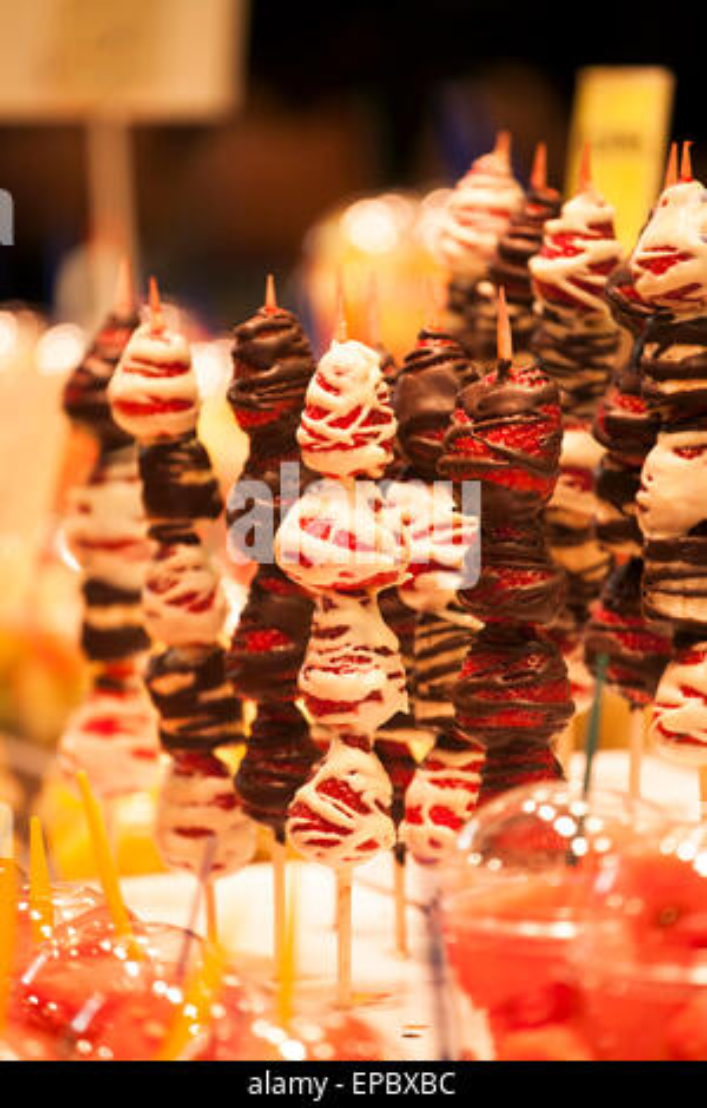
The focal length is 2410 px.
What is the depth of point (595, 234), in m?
0.973
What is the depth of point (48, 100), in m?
1.490
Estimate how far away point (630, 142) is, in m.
1.250
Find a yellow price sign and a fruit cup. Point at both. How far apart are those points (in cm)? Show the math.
Yellow price sign: pixel (623, 137), depth ~ 125.2 cm
Fruit cup: pixel (529, 915), depth ~ 74.7 cm
Difference in the image plane ~ 34.0 cm
Depth difference = 125.2 - 74.7 = 50.5 cm
Total distance = sqrt(difference in the image plane**2 + depth difference**2) = sqrt(34.0**2 + 50.5**2) = 60.9 cm
